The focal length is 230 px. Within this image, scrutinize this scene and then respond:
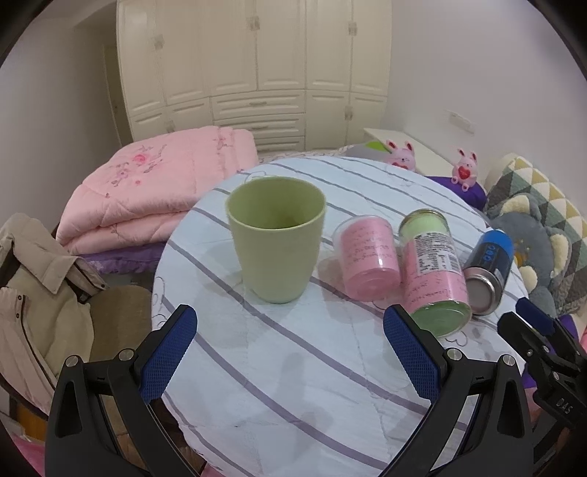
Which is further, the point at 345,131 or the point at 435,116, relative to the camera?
the point at 345,131

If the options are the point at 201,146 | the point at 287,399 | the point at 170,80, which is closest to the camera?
the point at 287,399

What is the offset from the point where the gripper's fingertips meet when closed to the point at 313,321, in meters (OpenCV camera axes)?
(0.023, 0.040, 0.071)

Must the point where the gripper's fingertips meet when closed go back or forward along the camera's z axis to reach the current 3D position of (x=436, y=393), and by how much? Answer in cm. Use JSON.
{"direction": "back", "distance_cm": 7.8}

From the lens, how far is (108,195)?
25.92 inches

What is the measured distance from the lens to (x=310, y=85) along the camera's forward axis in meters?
1.57

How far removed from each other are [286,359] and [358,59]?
2.15 m

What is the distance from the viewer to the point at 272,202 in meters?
0.21

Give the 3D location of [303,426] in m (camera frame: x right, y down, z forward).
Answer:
(0.011, 0.140, 0.129)

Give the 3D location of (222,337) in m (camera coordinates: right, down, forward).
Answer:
(-0.060, 0.087, 0.187)

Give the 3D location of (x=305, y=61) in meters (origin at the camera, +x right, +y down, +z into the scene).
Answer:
(0.137, -1.471, 1.408)

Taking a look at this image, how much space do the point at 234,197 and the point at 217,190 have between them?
0.713 feet

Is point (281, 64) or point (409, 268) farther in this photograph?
point (281, 64)

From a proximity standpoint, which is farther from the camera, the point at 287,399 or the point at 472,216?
the point at 472,216

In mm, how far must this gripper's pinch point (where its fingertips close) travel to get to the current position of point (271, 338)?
79

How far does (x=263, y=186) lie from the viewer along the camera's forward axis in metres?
0.20

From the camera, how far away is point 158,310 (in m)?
0.21

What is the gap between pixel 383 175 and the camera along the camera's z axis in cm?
41.6

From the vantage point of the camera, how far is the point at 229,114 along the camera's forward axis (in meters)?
1.65

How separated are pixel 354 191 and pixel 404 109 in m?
1.75

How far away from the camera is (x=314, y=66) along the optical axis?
144.8 cm

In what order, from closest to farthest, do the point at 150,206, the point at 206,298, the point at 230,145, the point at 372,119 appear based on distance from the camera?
the point at 206,298, the point at 150,206, the point at 230,145, the point at 372,119

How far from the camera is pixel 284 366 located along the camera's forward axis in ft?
0.55

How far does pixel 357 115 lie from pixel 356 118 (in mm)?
38

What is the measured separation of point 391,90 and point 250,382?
89.65 inches

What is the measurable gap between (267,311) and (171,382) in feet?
0.38

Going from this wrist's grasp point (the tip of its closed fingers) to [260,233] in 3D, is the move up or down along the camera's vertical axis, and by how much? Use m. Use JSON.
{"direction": "up", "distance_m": 0.040}
